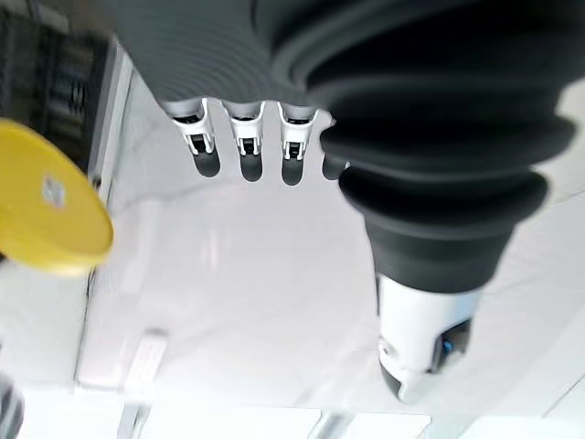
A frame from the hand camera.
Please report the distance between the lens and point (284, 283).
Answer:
790 mm
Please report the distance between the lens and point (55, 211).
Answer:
301 mm
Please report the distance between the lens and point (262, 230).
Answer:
711 mm
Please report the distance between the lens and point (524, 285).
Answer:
1029 mm
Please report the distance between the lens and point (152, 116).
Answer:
553 mm
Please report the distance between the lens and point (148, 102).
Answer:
542 mm
